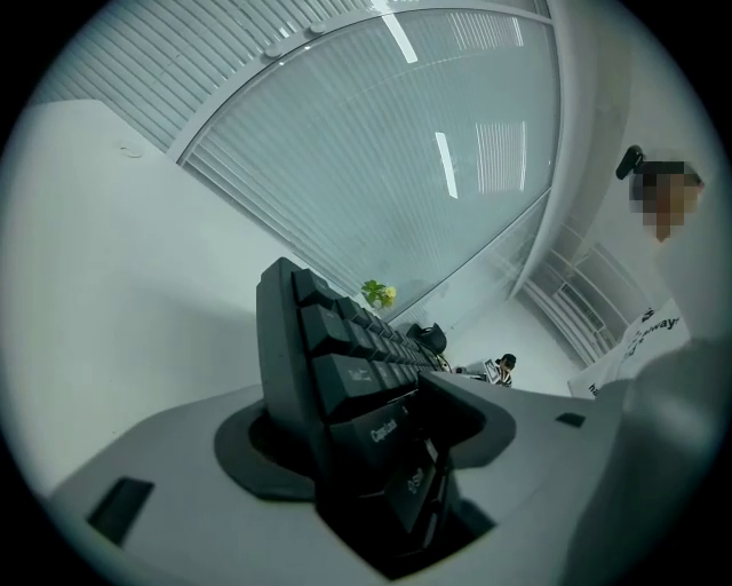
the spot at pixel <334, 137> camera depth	32 centimeters
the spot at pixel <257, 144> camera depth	26 centimeters
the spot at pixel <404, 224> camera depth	58 centimeters
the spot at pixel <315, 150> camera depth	32 centimeters
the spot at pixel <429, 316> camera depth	127 centimeters
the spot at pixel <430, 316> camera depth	127 centimeters
